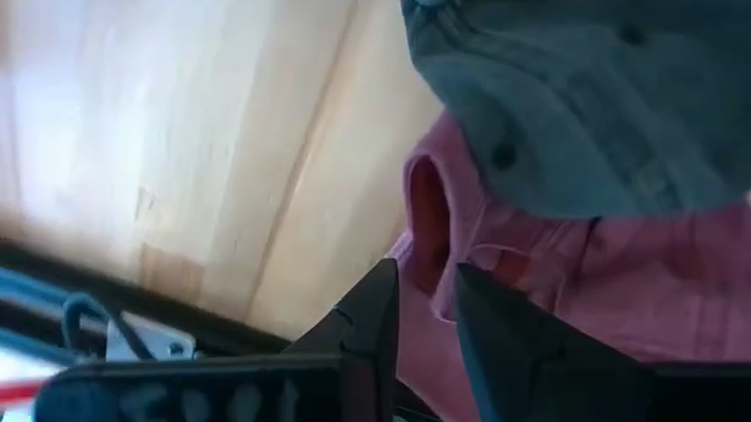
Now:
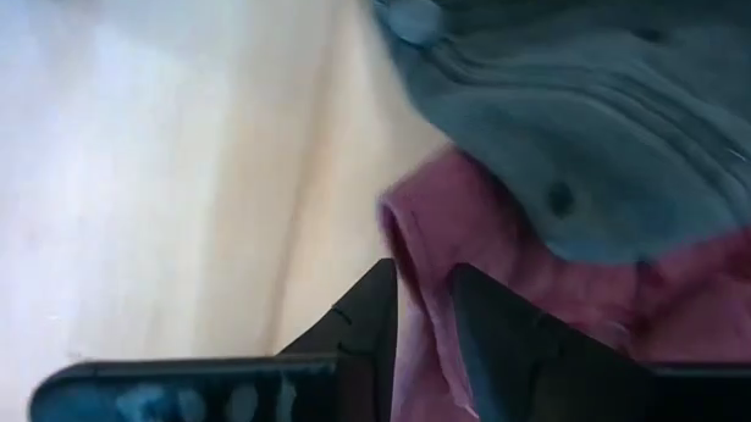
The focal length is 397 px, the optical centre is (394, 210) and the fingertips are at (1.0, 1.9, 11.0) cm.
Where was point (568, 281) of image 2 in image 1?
[522, 221]
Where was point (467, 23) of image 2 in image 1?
out of view
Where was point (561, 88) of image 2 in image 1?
[529, 70]
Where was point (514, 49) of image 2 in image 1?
[510, 23]
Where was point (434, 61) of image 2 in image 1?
[437, 23]
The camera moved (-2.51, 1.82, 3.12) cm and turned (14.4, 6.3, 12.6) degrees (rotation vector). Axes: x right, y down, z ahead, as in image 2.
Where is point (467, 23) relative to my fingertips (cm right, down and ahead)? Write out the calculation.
In image 1: out of view, so can't triangulate
Estimated depth ≈ 12.7 cm
Right of the camera = (x - centre x) × depth / focal length = (467 - 394) × 12.7 / 397 = 2.3 cm
Down from the camera = (y - centre y) × depth / focal length = (23 - 210) × 12.7 / 397 = -6.0 cm
From the fingertips = (right, down, depth) - fingertips = (2.3, -6.0, 12.7) - (1.0, 1.9, 11.0) = (1.3, -7.9, 1.7) cm
Between the fingers? no
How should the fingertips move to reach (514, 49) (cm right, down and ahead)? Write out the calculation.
In image 1: (510, 23)
Lens distortion: small
Without the rotation = (510, 23) rotated by (-14.4, -6.3, -12.6) degrees = (428, 122)
Shift in x = 428 - 514 = -86 px
Pixels from centre = 428 - 394 = 34 px
Depth = (focal length × move right - pixels from centre × move ahead) / shift = (397 × (-2.51) - 34 × 3.12) / (-86) = (-996.47 - 106.08) / (-86) = -1102.55 / (-86) = 12.8 cm
Right of the camera = (x - centre x) × depth / focal length = (514 - 394) × 12.8 / 397 = 3.9 cm
Down from the camera = (y - centre y) × depth / focal length = (49 - 210) × 12.8 / 397 = -5.2 cm
From the fingertips = (right, down, depth) - fingertips = (3.9, -5.2, 12.8) - (1.0, 1.9, 11.0) = (2.9, -7.1, 1.8) cm
Between the fingers? no
